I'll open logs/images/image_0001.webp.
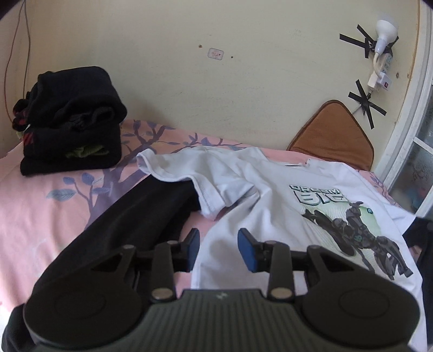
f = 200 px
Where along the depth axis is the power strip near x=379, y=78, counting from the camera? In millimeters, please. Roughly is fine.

Around 397mm

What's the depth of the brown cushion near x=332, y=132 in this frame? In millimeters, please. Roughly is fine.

Around 527mm

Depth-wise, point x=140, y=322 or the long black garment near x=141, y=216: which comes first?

Point x=140, y=322

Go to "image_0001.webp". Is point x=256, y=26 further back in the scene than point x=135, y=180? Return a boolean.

True

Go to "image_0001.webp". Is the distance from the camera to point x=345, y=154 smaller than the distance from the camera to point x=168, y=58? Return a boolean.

False

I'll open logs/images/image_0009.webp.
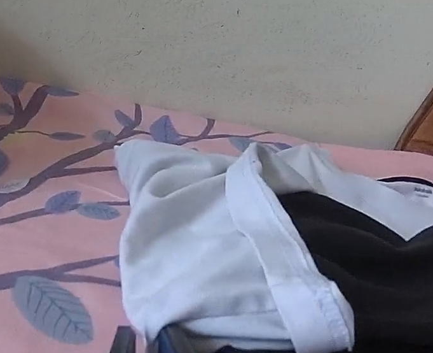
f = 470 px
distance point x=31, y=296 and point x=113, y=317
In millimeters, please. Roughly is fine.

Around 36mm

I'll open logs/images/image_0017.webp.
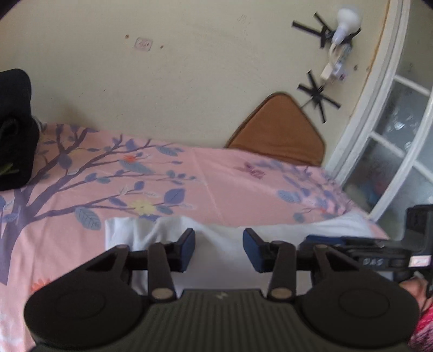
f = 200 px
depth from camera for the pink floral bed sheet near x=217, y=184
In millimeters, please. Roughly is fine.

Around 359mm

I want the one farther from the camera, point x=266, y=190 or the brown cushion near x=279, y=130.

The brown cushion near x=279, y=130

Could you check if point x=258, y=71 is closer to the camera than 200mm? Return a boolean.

False

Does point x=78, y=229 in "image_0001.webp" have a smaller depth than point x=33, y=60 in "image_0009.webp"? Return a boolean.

True

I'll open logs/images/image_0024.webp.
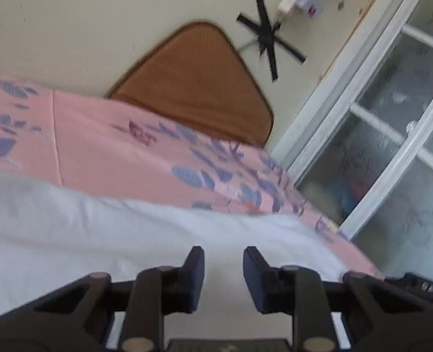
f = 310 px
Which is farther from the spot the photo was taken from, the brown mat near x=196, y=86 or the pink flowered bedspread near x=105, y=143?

The brown mat

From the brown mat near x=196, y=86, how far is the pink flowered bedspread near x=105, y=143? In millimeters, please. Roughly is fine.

Around 239mm

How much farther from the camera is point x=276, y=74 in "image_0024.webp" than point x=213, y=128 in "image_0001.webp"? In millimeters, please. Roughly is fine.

151mm

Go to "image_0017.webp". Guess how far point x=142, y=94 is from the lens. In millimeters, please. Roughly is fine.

Around 364mm

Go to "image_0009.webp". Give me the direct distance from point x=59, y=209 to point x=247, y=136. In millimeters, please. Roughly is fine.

Around 206mm

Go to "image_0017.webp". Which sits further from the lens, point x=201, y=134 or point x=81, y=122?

Point x=201, y=134

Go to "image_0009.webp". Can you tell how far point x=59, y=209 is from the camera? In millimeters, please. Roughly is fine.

Around 246mm

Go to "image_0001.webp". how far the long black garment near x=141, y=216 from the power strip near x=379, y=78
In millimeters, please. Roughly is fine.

Around 687mm

